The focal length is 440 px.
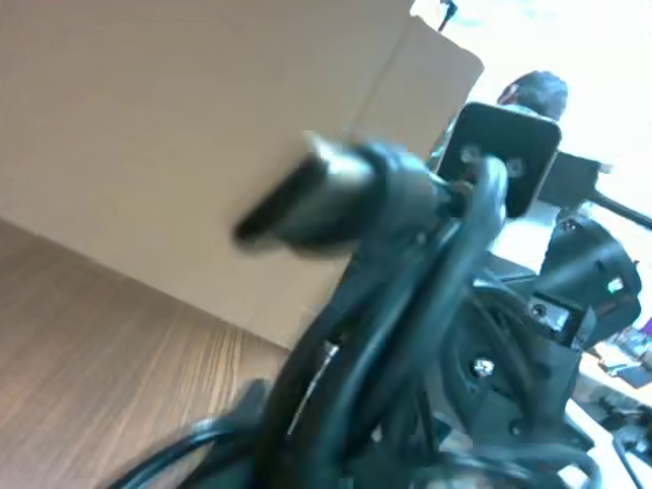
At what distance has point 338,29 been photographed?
71.2 cm

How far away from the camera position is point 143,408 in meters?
0.614

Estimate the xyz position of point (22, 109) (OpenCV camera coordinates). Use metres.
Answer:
(-0.537, -0.239, 0.741)

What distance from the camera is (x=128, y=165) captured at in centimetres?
77.9

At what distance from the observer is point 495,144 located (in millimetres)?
194

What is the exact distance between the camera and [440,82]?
2.438 feet

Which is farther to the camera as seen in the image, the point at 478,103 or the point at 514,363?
the point at 478,103

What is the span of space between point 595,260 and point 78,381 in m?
0.631

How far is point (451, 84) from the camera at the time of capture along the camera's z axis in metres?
0.745

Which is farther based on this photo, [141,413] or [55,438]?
[141,413]

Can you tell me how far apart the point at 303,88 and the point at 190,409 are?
0.548 meters

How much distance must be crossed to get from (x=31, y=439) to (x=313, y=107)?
0.623 meters

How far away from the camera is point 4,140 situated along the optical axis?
0.757m

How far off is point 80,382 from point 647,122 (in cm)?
289.2

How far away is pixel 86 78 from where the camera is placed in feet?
2.385

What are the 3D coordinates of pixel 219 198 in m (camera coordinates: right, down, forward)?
(-0.198, -0.084, 0.805)

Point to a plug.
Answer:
(319,190)

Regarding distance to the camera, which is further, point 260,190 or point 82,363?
point 260,190
